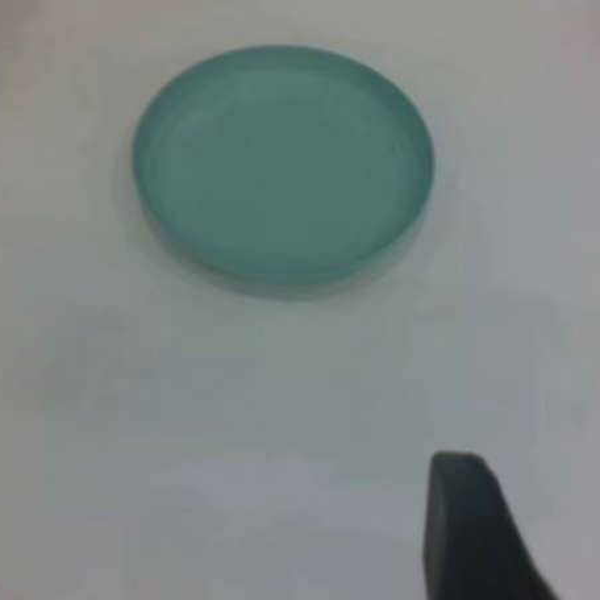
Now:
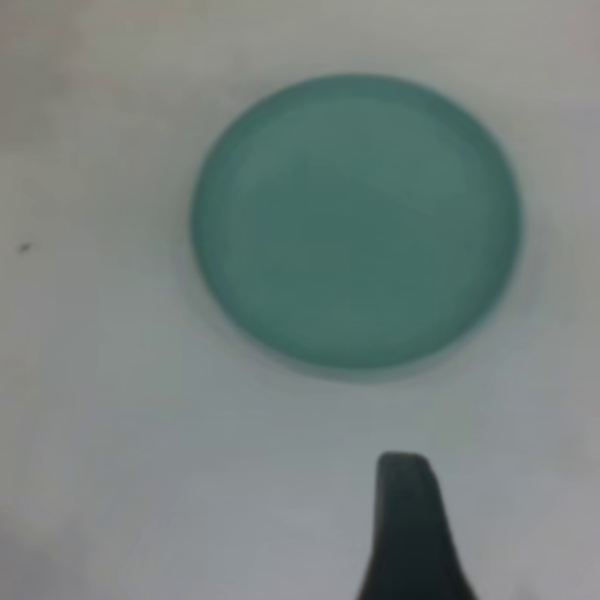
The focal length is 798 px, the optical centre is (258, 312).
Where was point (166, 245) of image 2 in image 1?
[106, 180]
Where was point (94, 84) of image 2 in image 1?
[48, 48]
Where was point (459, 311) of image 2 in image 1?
[374, 243]
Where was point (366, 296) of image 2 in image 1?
[291, 229]
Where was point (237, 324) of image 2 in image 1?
[170, 245]
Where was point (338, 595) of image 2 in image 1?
[254, 481]
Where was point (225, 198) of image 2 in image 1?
[165, 142]
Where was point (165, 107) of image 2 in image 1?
[113, 70]
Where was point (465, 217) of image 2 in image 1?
[381, 171]
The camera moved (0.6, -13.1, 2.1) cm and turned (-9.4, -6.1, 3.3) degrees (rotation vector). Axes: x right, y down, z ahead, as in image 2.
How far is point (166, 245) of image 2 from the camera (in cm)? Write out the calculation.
Match in image 1: (106, 180)
Lens distortion: small
Without the rotation = (106, 180) rotated by (9.4, 6.1, -3.3) degrees = (177, 51)
Parallax in y = 51 - 245 = -194 px
Pixels from centre = 51 - 312 = -261 px
Depth = (focal length × move down - pixels from centre × move ahead) / parallax = (798 × (-13.1) - (-261) × 2.1) / (-194) = (-10453.8 - (-548.1)) / (-194) = -9905.7 / (-194) = 51.1 cm
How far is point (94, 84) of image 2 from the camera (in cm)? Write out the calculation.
Match in image 1: (48, 48)
Lens distortion: small
Without the rotation = (48, 48) rotated by (9.4, 6.1, -3.3) degrees = (106, -87)
Parallax in y = -87 - 84 = -171 px
Pixels from centre = -87 - 312 = -399 px
Depth = (focal length × move down - pixels from centre × move ahead) / parallax = (798 × (-13.1) - (-399) × 2.1) / (-171) = (-10453.8 - (-837.9)) / (-171) = -9615.9 / (-171) = 56.2 cm
